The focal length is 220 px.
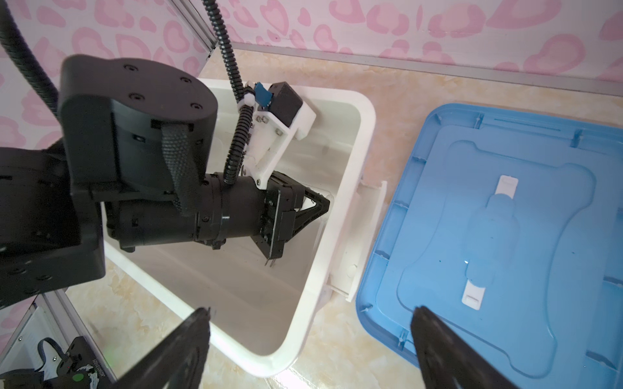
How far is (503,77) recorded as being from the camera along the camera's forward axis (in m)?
0.346

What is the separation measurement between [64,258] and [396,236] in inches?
12.75

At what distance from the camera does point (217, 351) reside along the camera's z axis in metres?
0.355

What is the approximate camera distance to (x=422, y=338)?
0.085 m

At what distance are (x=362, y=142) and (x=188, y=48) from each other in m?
0.709

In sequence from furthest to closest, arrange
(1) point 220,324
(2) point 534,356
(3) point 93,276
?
1. (2) point 534,356
2. (1) point 220,324
3. (3) point 93,276

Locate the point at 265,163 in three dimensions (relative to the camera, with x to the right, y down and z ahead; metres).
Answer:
(-0.041, -0.028, 0.206)

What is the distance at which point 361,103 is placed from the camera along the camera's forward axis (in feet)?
0.651

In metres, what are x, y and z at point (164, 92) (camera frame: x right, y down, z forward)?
(-0.080, -0.052, 0.119)

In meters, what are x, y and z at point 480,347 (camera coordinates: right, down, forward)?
(0.193, 0.162, 0.246)

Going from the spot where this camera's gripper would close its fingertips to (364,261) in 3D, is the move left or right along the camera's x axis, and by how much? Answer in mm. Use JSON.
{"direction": "right", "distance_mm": 43}

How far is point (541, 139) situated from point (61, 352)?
889mm

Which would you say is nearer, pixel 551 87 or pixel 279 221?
pixel 279 221

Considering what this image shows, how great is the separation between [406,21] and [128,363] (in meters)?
0.751

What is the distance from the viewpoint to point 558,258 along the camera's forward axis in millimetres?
246

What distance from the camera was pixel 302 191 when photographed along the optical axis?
0.661ft

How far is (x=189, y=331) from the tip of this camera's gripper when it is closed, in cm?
4.5

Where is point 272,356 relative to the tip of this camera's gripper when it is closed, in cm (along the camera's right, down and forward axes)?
(-2.6, 6.0, 6.5)

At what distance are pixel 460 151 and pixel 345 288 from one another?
0.878 ft

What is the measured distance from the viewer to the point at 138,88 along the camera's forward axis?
112mm

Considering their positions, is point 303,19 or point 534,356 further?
point 303,19

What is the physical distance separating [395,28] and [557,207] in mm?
346

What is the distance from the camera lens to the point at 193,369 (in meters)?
0.082

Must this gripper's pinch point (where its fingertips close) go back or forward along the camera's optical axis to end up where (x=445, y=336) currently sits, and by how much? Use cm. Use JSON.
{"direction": "back", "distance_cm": 2.0}

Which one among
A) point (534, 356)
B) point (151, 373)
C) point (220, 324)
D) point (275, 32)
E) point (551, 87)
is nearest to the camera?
point (151, 373)

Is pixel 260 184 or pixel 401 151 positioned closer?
pixel 260 184

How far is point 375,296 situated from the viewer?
0.982 feet
